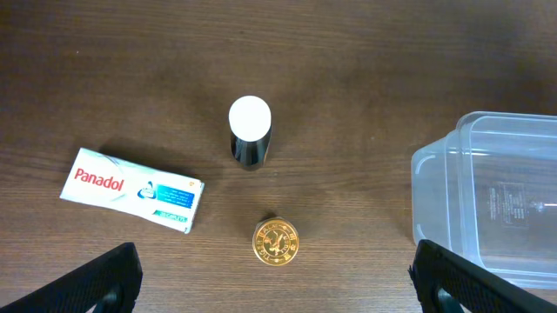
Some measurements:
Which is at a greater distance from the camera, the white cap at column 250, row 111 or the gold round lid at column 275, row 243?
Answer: gold round lid
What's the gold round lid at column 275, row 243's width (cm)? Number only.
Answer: 4.0
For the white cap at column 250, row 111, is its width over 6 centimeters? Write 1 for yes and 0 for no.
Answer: 0
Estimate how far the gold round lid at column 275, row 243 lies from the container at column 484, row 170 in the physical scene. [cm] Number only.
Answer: 26.0
